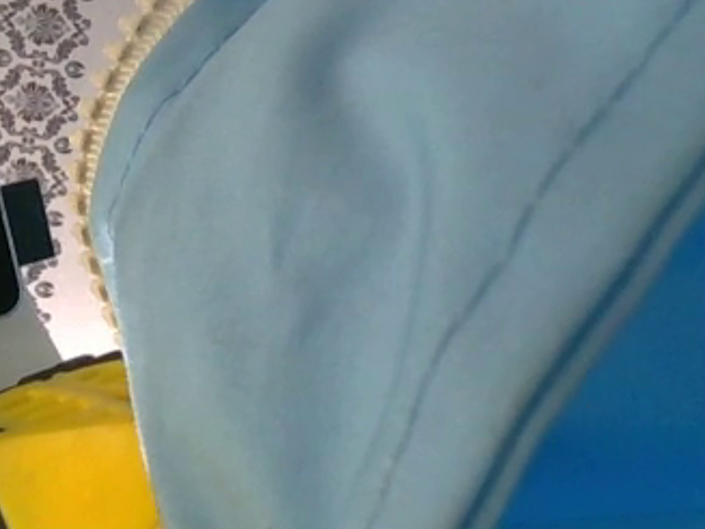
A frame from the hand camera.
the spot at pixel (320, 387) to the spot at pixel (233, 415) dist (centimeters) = 1.0
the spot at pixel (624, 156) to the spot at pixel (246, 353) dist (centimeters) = 3.8
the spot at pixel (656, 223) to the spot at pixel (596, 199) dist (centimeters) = 0.5
